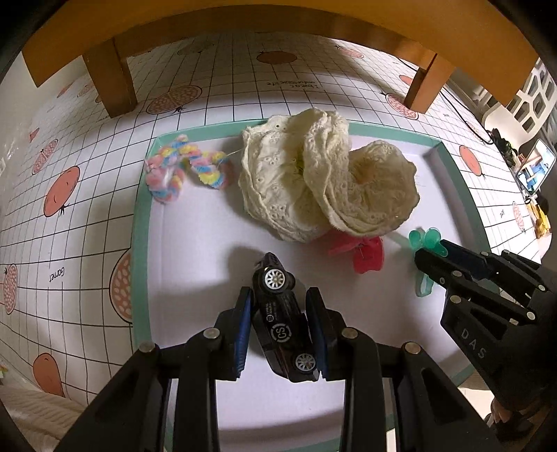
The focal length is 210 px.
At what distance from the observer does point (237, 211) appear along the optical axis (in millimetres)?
144

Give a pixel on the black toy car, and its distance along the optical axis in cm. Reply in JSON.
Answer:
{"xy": [284, 316], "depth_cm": 10.3}

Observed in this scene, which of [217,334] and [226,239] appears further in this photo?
[226,239]

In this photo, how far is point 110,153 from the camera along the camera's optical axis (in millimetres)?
159

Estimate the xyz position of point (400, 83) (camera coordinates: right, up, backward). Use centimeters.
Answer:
(22.7, 28.6, -26.9)

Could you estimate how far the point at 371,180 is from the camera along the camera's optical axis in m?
0.110

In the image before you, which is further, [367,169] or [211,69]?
[211,69]

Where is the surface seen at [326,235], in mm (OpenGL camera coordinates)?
(33, 1, -143)

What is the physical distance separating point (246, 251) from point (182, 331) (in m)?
0.067

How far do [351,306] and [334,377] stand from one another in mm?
70

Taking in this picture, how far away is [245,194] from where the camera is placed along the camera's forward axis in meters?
0.128

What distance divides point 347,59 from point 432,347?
445 millimetres

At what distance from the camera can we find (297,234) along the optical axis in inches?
4.96

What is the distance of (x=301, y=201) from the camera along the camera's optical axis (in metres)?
0.116

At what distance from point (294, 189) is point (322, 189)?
21mm

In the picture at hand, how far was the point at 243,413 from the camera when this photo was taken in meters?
0.100

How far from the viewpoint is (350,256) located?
0.461ft

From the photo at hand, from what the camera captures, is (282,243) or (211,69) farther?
(211,69)
